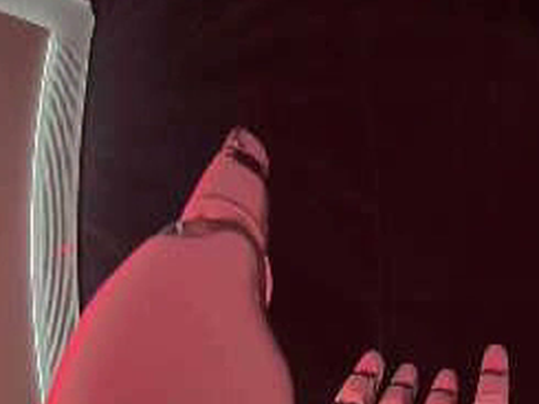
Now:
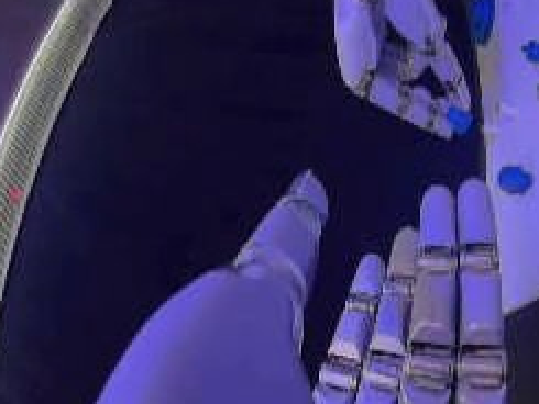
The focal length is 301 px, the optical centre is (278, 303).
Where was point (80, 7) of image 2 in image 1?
[65, 38]
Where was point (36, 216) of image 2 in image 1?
[89, 259]
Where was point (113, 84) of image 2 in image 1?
[123, 94]
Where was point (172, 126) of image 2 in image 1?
[198, 109]
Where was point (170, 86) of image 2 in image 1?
[182, 68]
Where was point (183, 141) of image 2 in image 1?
[216, 121]
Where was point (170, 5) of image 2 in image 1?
out of view
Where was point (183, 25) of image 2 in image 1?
out of view
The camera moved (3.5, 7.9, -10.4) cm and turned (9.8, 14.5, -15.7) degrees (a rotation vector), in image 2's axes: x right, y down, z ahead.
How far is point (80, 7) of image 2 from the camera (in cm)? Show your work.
In image 1: (65, 38)
Lens distortion: too large to triangulate
Depth ≈ 113.9 cm
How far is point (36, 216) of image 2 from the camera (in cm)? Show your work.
In image 1: (89, 259)
Lens distortion: too large to triangulate
Depth ≈ 101.0 cm
